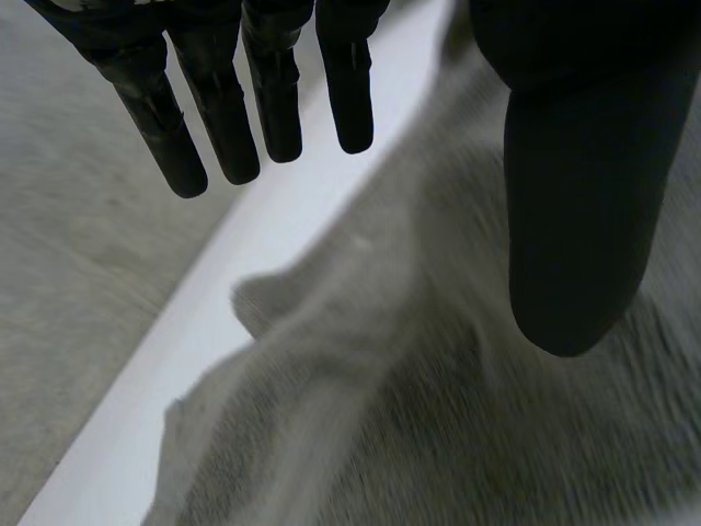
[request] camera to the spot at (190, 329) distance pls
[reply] 54.8 centimeters.
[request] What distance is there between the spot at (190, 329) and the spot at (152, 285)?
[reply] 16.1 centimeters.
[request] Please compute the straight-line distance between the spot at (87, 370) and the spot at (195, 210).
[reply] 29.4 centimeters.
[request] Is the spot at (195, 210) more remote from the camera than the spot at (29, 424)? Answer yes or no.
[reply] Yes.
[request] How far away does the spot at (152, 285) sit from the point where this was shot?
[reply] 66.3 centimeters.
